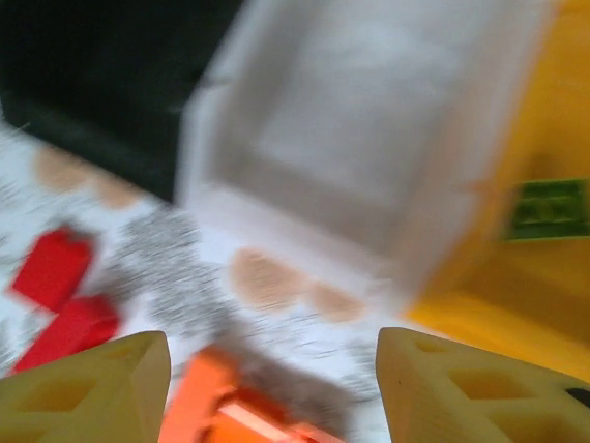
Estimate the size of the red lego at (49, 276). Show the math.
Real size ~ 4.4 cm
Opposite edges: (35, 301), (75, 232)
Apparent size = sqrt((75 - 35)**2 + (301 - 232)**2) = 80 px
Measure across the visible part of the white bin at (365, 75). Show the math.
Real size ~ 12.2 cm
Opposite edges: (236, 21), (502, 138)
Apparent size = sqrt((502 - 236)**2 + (138 - 21)**2) = 291 px
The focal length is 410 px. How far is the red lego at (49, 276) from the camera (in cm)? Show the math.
Distance = focal length * real size / apparent size = 410 * 4.4 / 80 = 22.6 cm
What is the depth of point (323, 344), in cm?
22.1
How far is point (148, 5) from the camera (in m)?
0.273
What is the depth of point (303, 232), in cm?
19.1
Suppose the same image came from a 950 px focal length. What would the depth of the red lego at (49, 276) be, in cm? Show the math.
Distance = focal length * real size / apparent size = 950 * 4.4 / 80 = 52.2 cm
